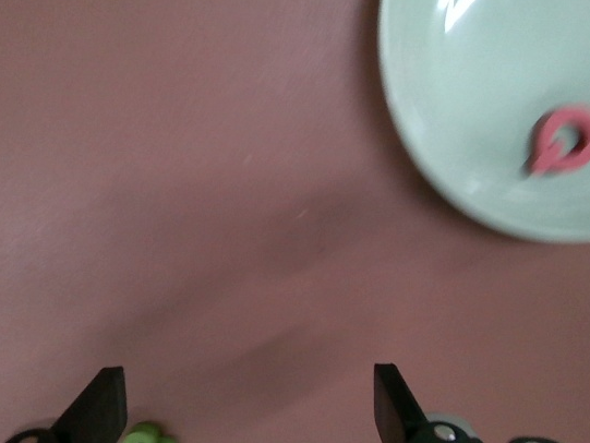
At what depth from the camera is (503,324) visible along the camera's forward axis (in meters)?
0.246

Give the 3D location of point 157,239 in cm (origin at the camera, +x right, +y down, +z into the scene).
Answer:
(-7.4, 1.0, 22.4)

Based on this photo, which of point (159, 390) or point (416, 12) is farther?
point (159, 390)

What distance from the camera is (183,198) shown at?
22.0 cm

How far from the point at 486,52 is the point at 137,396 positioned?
0.266m

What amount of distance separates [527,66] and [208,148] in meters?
0.165

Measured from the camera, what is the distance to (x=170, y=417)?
247 mm

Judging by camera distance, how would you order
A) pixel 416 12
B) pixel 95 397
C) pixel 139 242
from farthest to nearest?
pixel 139 242 → pixel 416 12 → pixel 95 397

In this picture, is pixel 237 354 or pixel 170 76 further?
pixel 237 354

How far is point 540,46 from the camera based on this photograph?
0.696ft

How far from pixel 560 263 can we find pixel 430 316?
0.254ft

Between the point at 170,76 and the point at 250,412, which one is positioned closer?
the point at 170,76

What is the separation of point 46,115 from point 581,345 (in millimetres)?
322

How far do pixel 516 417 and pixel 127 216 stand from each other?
10.11 inches

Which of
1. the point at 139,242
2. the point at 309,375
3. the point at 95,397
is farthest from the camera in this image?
the point at 309,375

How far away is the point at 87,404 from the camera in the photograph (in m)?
0.119

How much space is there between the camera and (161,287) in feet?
0.753

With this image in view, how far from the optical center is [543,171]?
221 millimetres

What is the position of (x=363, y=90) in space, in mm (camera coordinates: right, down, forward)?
(34, -66, 213)

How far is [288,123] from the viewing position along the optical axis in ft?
0.706

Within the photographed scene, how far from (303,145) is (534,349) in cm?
18.0

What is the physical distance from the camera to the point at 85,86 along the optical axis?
0.205m

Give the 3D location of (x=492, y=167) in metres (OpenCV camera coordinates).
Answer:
(0.101, -0.028, 0.219)
